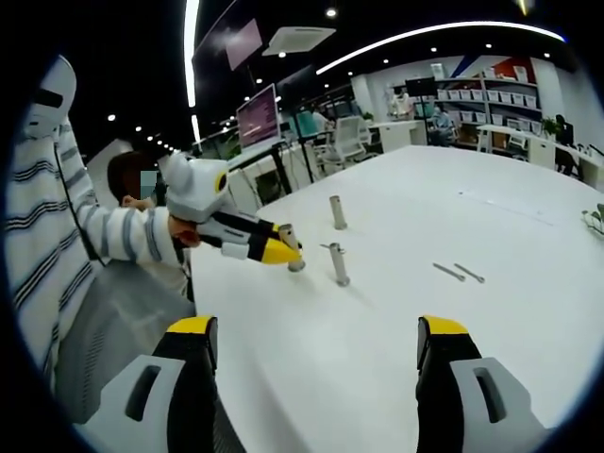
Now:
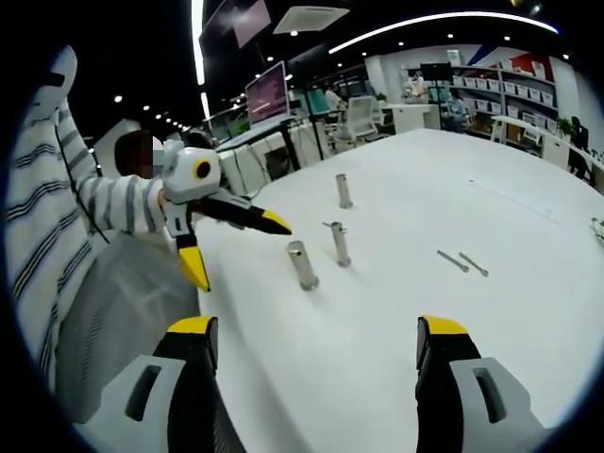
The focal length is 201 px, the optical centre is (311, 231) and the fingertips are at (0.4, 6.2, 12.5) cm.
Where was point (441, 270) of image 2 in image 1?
[437, 281]
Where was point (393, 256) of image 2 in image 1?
[389, 272]
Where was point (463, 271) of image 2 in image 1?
[460, 280]
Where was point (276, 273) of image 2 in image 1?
[276, 293]
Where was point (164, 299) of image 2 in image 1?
[160, 323]
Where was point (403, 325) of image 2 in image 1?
[401, 336]
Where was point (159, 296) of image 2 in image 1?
[155, 321]
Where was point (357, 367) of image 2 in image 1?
[360, 378]
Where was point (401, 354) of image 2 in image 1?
[401, 364]
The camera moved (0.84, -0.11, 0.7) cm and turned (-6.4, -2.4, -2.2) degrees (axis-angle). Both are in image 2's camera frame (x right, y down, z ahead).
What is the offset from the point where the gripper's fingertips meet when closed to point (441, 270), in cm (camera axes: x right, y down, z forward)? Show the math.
Same point in image 1: (437, 281)
Lens distortion: too large to triangulate
Depth by eye ~ 20.6 cm
Right of the camera ~ 16.0 cm
Down from the camera ~ 4.8 cm
From the fingertips = (right, down, depth) - fingertips = (16.0, 4.8, 20.6) - (0.4, 6.2, 12.5) = (15.6, -1.4, 8.1) cm
Would closing now pinch that exact spot? no
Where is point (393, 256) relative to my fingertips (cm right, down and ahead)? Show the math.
Same point in image 1: (389, 272)
Lens distortion: small
With the camera's turn undone = (389, 272) rotated by (6.4, 2.4, 2.2) degrees = (396, 253)
Parallax in x = 396 - 393 = 3 px, too small to triangulate
Depth by eye ~ 24.9 cm
Right of the camera ~ 10.8 cm
Down from the camera ~ 3.3 cm
From the fingertips = (right, down, depth) - fingertips = (10.8, 3.3, 24.9) - (0.4, 6.2, 12.5) = (10.4, -2.9, 12.4) cm
Would closing now pinch that exact spot? no
